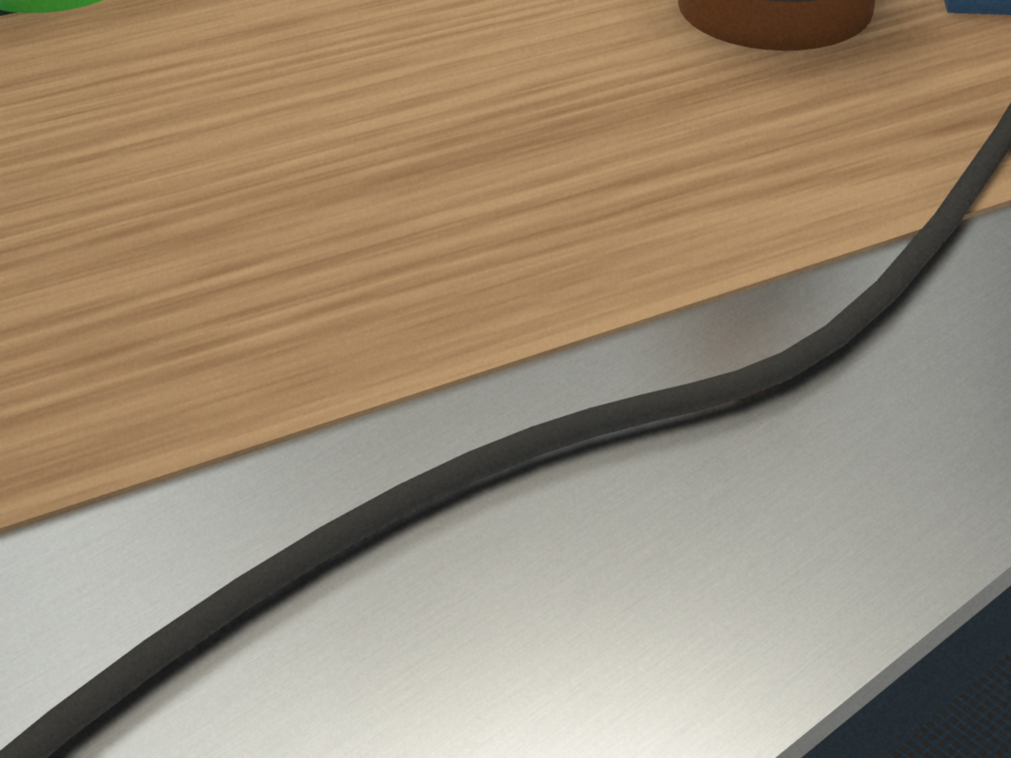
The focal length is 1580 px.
viewer distance to the point at (56, 712): 26.2 centimetres
the point at (947, 413) z-depth: 32.9 centimetres
real distance the point at (593, 426) to the point at (947, 413): 7.5 centimetres
Euclidean distance the point at (976, 161) to the point at (943, 193): 1.1 centimetres
the point at (976, 161) depth value: 39.1 centimetres
the point at (1006, 500) distance from lens: 30.9 centimetres
the point at (943, 193) vs the point at (593, 426) nearer: the point at (593, 426)
spatial distance the point at (196, 533) to the point at (56, 712): 5.2 centimetres
